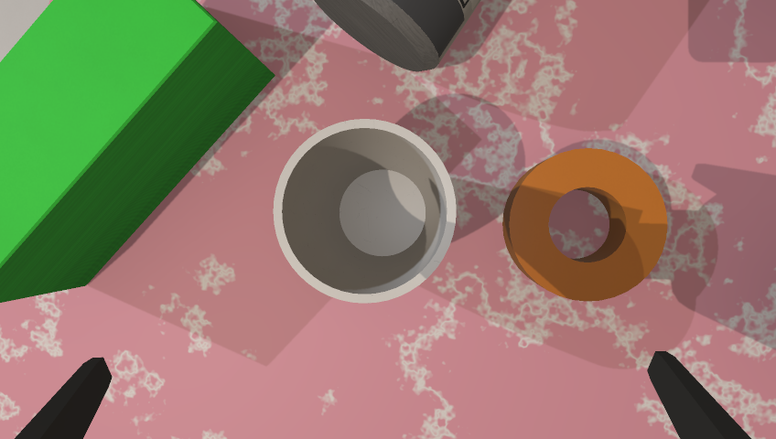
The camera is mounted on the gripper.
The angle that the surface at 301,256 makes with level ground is 88°.
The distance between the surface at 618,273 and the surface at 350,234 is 4.7 inches.
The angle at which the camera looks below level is 85°.
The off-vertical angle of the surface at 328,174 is 7°.
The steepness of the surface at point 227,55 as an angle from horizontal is 90°.
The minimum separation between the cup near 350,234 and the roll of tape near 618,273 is 1.2 inches.
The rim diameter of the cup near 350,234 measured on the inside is 2.2 inches.
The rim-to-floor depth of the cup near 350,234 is 2.5 inches.
